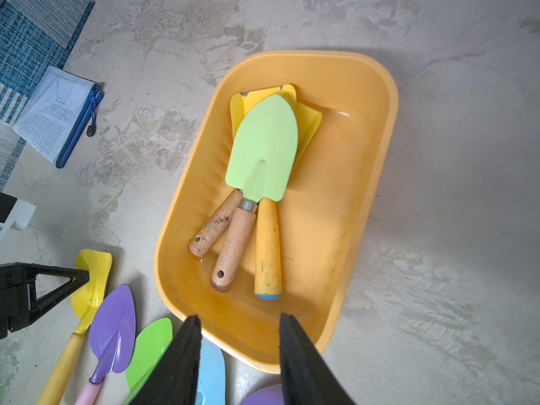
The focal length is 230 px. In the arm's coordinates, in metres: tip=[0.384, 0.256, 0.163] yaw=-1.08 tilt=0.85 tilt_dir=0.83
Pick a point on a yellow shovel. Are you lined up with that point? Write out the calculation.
Yellow shovel: pixel (92, 260)
Spot straight below the gripper: (291, 304)
Offset right in the picture ≈ -0.275 m
Offset up in the picture ≈ 0.043 m
Picture right, in the arm's axes = (cos(yaw), sin(yaw)) = (cos(-1.08), sin(-1.08)) = (0.471, -0.882)
Picture up, in the arm's axes = (-sin(yaw), cos(yaw)) = (0.882, 0.471)
Move = offset right × picture right + offset up × picture up = -0.275 × (0.471, -0.882) + 0.043 × (0.882, 0.471) = (-0.092, 0.263) m
Goal = tip + move = (0.384, 0.256) + (-0.092, 0.263) = (0.292, 0.519) m
Distance to move = √((-0.092)² + 0.263²) = 0.279 m
Lined up (within 0.02 m)? 0.279 ≥ 0.02, so no
